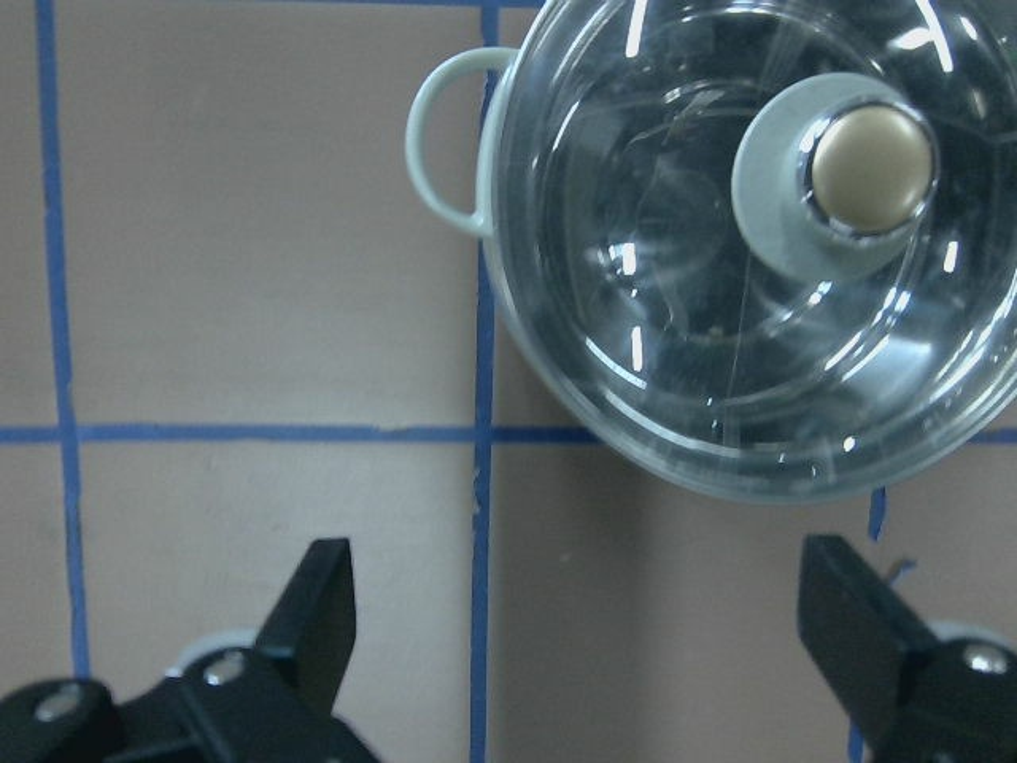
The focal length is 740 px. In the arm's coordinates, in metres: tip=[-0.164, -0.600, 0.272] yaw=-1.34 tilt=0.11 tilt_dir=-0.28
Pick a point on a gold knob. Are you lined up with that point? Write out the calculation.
Gold knob: pixel (874, 162)
Going straight down, the gripper lands at: (528, 392)
Error right in the picture ≈ 0.100 m
Error up in the picture ≈ 0.095 m
Picture right, in the arm's axes = (cos(yaw), sin(yaw)) = (cos(-1.34), sin(-1.34)) = (0.229, -0.973)
Picture up, in the arm's axes = (-sin(yaw), cos(yaw)) = (0.973, 0.229)
Move = error right * picture right + error up * picture up = 0.100 * (0.229, -0.973) + 0.095 * (0.973, 0.229) = (0.115, -0.076) m
Goal = tip + move = (-0.164, -0.600) + (0.115, -0.076) = (-0.049, -0.676) m
Length of the move = sqrt(0.115^2 + (-0.076)^2) = 0.138 m
Lined up (within 0.02 m)? 0.138 >= 0.02, so no
